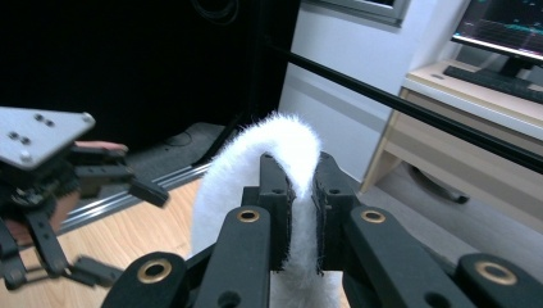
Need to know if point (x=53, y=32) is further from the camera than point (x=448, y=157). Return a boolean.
false

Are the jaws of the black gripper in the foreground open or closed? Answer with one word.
Closed

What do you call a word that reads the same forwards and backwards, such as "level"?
A palindrome

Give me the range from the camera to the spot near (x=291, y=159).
Around 0.10 m.

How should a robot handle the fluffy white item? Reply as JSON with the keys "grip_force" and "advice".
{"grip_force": "gentle", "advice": "Pinch a fold of the soft material and move slowly so it doesn't snag or tear."}

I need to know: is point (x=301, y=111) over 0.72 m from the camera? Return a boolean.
true

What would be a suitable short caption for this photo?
Fluffy white item in a workspace

